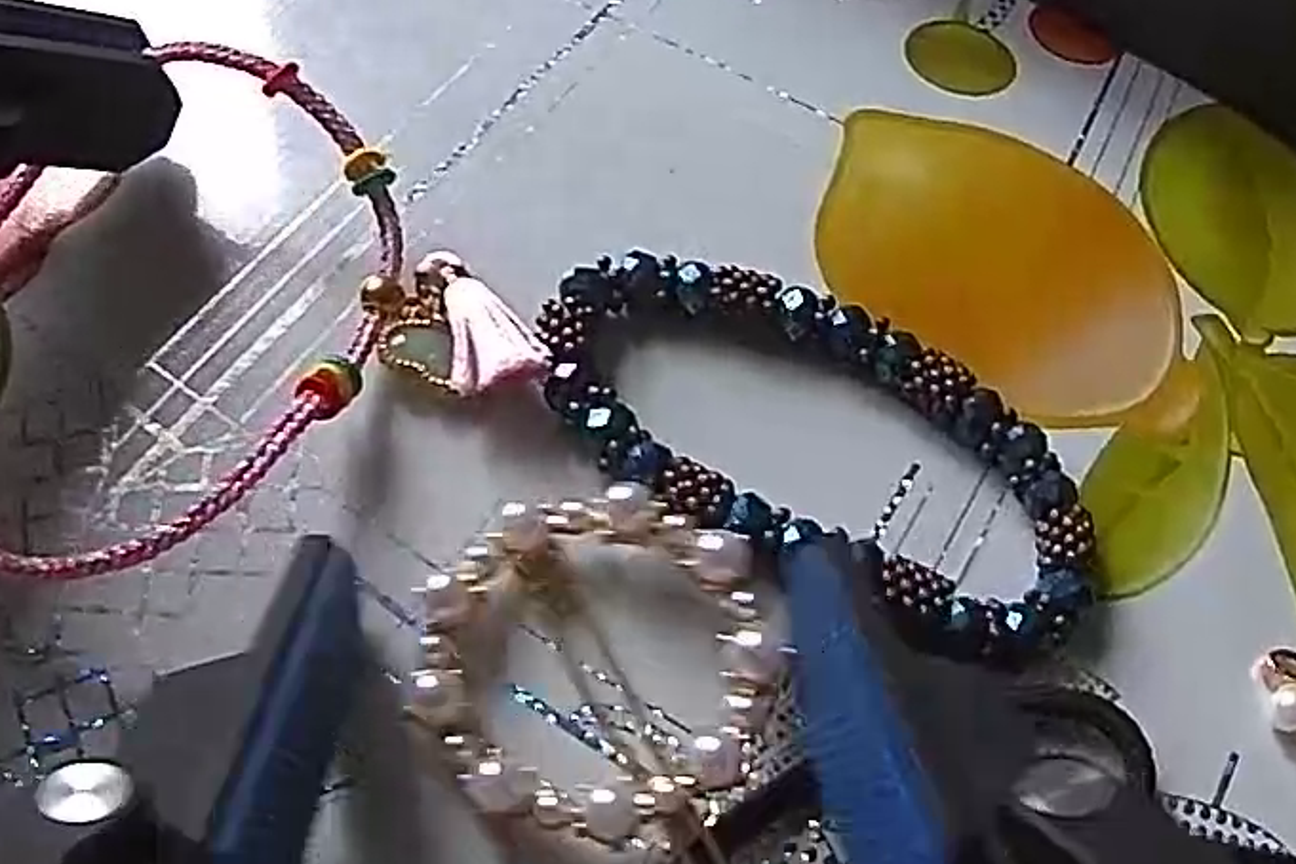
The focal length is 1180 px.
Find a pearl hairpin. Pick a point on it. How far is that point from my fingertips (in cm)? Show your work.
Where the fingertips would meet: pixel (573, 610), depth ≈ 12.9 cm
Pearl hairpin: pixel (678, 769), depth ≈ 11.6 cm
Ahead = object depth - fingertip depth = 11.6 - 12.9 = -1.3 cm
Right of the fingertips ≈ 1.1 cm
Down from the fingertips ≈ 1.4 cm
Straight-line distance = √(ahead² + right² + down²) = √((-1.3)² + 1.1² + 1.4²) = 2.2 cm
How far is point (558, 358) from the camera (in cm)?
14.2
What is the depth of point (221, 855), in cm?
6.9
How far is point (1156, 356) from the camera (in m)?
0.149
